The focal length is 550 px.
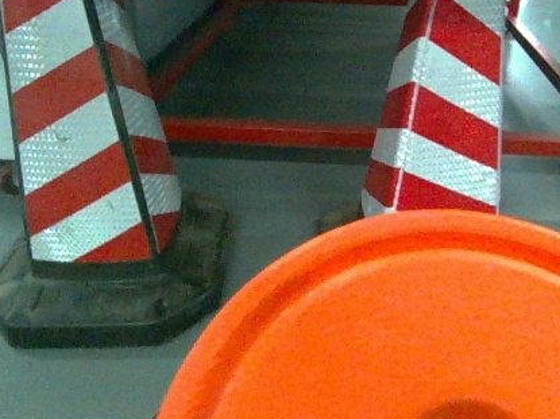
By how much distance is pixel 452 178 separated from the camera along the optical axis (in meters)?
0.800

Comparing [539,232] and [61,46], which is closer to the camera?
[539,232]

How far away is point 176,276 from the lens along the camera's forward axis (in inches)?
35.40

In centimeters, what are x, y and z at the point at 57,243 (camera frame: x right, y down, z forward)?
(-32.9, 4.9, 85.6)

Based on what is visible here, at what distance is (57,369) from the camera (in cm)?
84.4

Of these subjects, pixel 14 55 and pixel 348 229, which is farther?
pixel 14 55

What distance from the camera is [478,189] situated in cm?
81.1

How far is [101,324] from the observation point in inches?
32.90

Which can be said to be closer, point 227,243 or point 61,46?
point 61,46

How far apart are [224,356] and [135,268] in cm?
82.6

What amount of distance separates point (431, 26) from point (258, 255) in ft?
1.754

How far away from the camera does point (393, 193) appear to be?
2.704 ft

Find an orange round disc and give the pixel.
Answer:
[468, 367]

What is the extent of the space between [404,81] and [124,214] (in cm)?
45.5

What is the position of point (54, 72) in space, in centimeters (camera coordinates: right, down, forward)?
(-29.1, -18.0, 73.8)

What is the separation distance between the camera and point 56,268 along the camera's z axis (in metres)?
0.878

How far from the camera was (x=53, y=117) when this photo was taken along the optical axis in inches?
30.17

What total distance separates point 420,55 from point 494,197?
0.255 m
